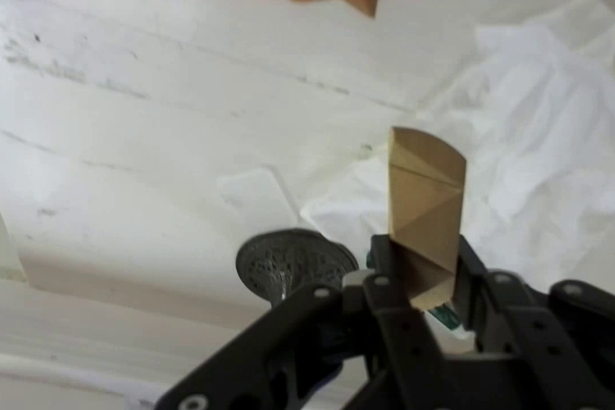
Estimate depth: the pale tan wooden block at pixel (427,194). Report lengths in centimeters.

The depth is 14.7 centimeters.

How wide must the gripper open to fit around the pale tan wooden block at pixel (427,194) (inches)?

It's about 1.0 inches across.

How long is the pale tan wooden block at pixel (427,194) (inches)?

About 2.5 inches.

